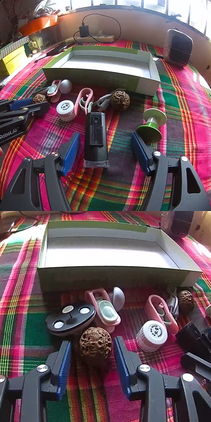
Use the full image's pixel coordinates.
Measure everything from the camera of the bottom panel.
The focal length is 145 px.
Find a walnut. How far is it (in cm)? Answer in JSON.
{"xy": [95, 344], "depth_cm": 10.5}
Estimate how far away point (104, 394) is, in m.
0.101
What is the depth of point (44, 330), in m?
0.133
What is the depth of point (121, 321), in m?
0.149
